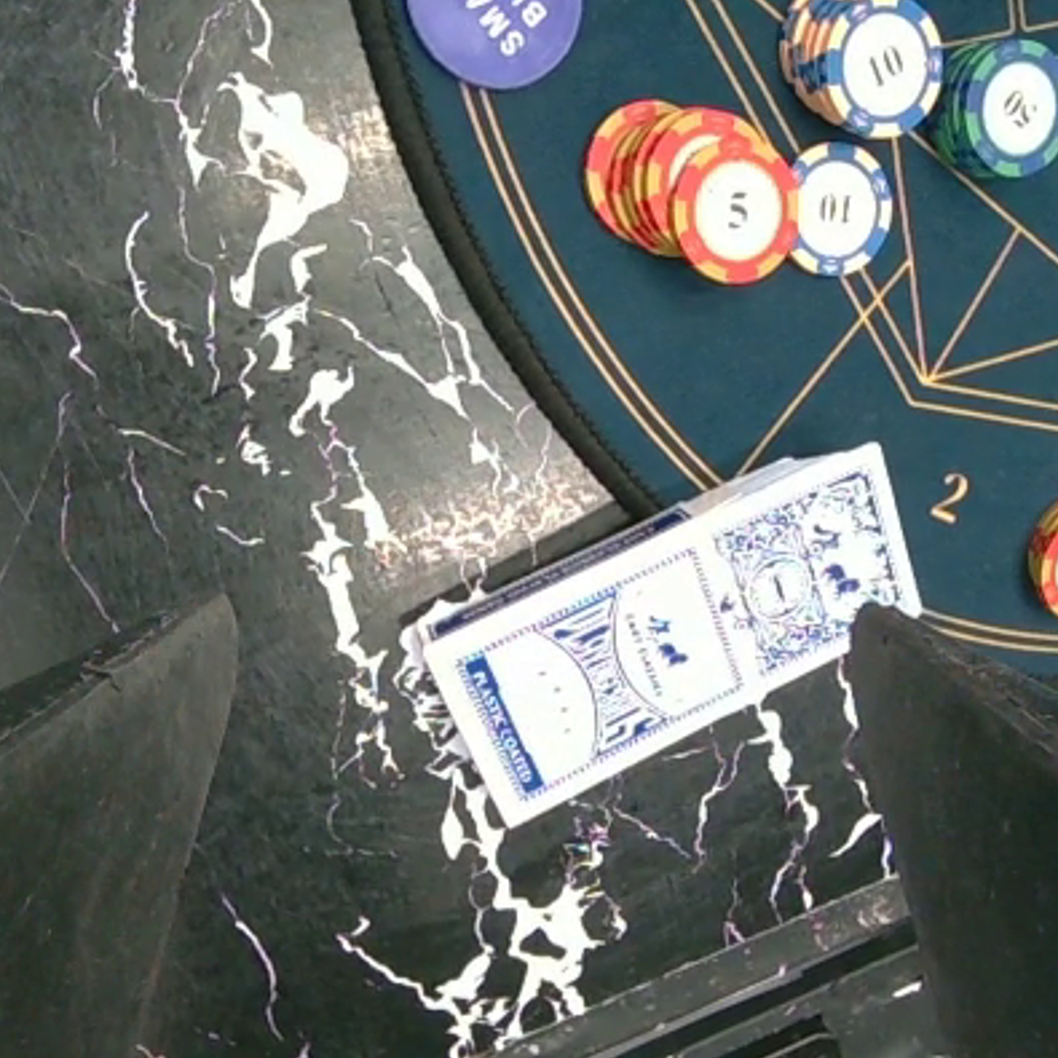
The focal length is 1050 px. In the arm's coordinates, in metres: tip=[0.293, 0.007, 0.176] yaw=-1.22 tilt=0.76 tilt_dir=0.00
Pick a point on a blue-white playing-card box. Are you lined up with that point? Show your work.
Blue-white playing-card box: pixel (587, 665)
Spot straight below the gripper: (370, 468)
Offset right in the image ≈ 0.060 m
Offset up in the image ≈ -0.058 m
Image right, in the arm's axes = (cos(yaw), sin(yaw)) = (cos(-1.22), sin(-1.22)) = (0.344, -0.939)
Image up, in the arm's axes = (-sin(yaw), cos(yaw)) = (0.939, 0.344)
Move = offset right · image right + offset up · image up = 0.060 · (0.344, -0.939) + (-0.058) · (0.939, 0.344) = (-0.034, -0.076) m
New position = tip + move = (0.293, 0.007) + (-0.034, -0.076) = (0.259, -0.069) m
Length of the move = √((-0.034)² + (-0.076)²) = 0.083 m
Lined up (within 0.02 m)? 0.083 ≥ 0.02, so no
